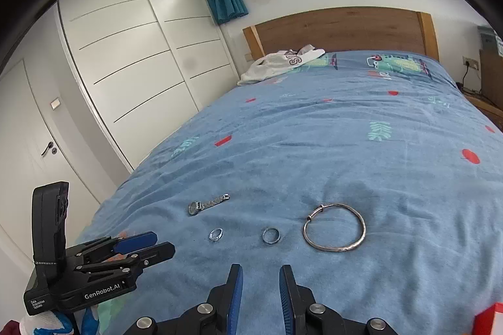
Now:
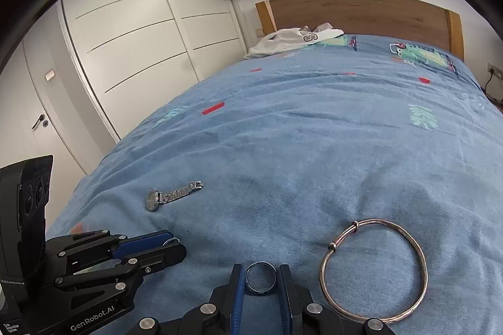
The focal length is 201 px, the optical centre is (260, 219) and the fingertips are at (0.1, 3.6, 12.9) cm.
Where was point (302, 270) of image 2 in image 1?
[294, 231]
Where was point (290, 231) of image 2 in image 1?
[285, 214]
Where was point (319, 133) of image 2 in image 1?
[300, 157]
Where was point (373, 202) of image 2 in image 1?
[331, 194]
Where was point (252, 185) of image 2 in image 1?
[262, 192]
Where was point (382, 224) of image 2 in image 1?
[337, 205]
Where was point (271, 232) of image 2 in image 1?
[274, 216]
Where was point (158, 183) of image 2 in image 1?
[195, 197]
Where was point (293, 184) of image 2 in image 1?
[285, 189]
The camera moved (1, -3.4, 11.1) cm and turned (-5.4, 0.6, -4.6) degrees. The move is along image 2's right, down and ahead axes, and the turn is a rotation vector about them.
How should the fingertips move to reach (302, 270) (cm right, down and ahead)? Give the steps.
Same point in image 1: (294, 231)
Lens distortion: small
Corrected for the turn = (294, 231) rotated by (5.4, -0.6, 4.6) degrees = (291, 215)
Disparity in y = 215 − 270 = -55 px
Pixels from centre = 215 − 219 = -4 px
Depth = (focal length × move down − pixels from centre × move ahead) ÷ disparity = (201 × (-3.4) − (-4) × 11.1) ÷ (-55) = (-683.4 − (-44.4)) ÷ (-55) = -639 ÷ (-55) = 11.6 cm
Right of the camera ≈ 2.5 cm
Down from the camera ≈ 3.1 cm
Offset = (right, down, depth) − fingertips = (2.5, 3.1, 11.6) − (0.1, 3.6, 12.9) = (2.4, -0.5, -1.3) cm
Between the fingers? maybe
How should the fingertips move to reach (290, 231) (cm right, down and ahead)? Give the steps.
Same point in image 1: (285, 214)
Lens distortion: small
Corrected for the turn = (285, 214) rotated by (5.4, -0.6, 4.6) degrees = (284, 197)
Disparity in y = 197 − 231 = -34 px
Pixels from centre = 197 − 219 = -22 px
Depth = (focal length × move down − pixels from centre × move ahead) ÷ disparity = (201 × (-3.4) − (-22) × 11.1) ÷ (-34) = (-683.4 − (-244.2)) ÷ (-34) = -439.2 ÷ (-34) = 12.9 cm
Right of the camera = (x − centre x) × depth ÷ focal length = (290 − 260) × 12.9 ÷ 201 = 1.9 cm
Down from the camera = (y − centre y) × depth ÷ focal length = (231 − 219) × 12.9 ÷ 201 = 0.8 cm
Offset = (right, down, depth) − fingertips = (1.9, 0.8, 12.9) − (0.1, 3.6, 12.9) = (1.8, -2.8, 0.0) cm
Between the fingers? no
